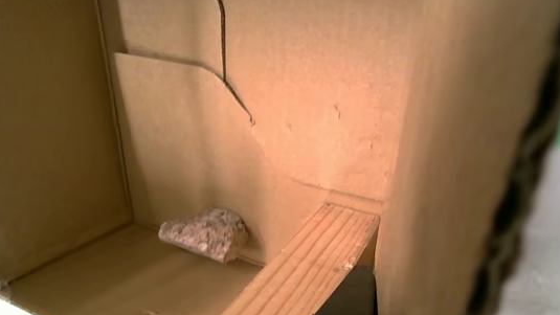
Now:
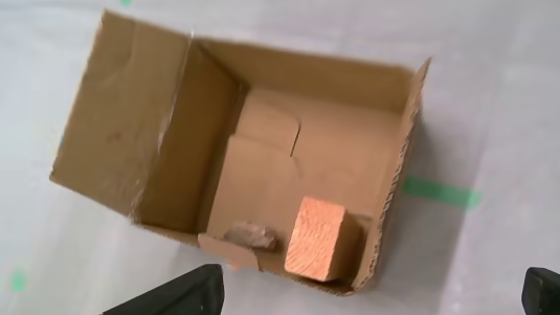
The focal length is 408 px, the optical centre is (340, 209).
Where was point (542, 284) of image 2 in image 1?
on the gripper
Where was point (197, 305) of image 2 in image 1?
on the gripper
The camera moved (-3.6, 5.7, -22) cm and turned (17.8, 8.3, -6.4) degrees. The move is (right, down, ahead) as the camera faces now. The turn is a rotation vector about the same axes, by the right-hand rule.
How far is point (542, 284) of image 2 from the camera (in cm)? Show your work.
Match in image 1: it moves with the camera, so can't triangulate
Depth by eye: about 9.8 cm
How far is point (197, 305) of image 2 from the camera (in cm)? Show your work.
Match in image 1: it moves with the camera, so can't triangulate
Depth by eye: about 9.0 cm
